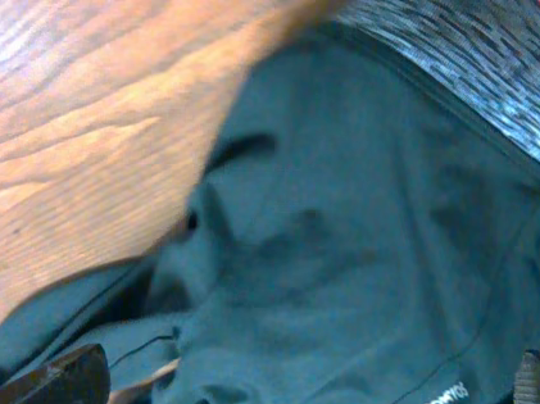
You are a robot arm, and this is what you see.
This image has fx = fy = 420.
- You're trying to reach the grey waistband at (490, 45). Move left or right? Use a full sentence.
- For alignment with the grey waistband at (490, 45), the direction of travel is right.
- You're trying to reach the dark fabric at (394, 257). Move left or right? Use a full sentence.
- For alignment with the dark fabric at (394, 257), the direction of travel is right.
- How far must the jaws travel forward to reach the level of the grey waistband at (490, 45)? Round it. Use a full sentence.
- The forward offset of the grey waistband at (490, 45) from the gripper's fingertips along the approach axis is 4in.
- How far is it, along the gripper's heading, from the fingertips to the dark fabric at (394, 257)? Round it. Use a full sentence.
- To be level with the dark fabric at (394, 257), the gripper must still advance 5in.
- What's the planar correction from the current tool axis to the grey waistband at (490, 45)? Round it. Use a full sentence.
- The in-plane displacement from the gripper axis to the grey waistband at (490, 45) amounts to 3in to the right and 3in up.
